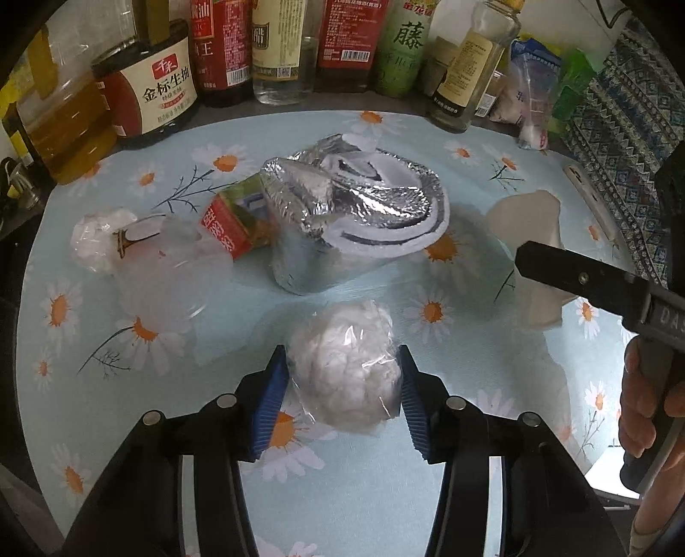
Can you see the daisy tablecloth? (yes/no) yes
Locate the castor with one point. I can't find the castor in this picture.
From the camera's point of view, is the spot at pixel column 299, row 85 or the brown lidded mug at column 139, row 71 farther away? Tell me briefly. I can't tell, because I don't see any brown lidded mug.
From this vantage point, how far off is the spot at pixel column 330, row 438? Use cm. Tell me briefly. The camera is 12.6 cm from the spot at pixel column 330, row 438.
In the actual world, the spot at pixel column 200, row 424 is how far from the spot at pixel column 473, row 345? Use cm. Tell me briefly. Around 16.0 cm, point to point.
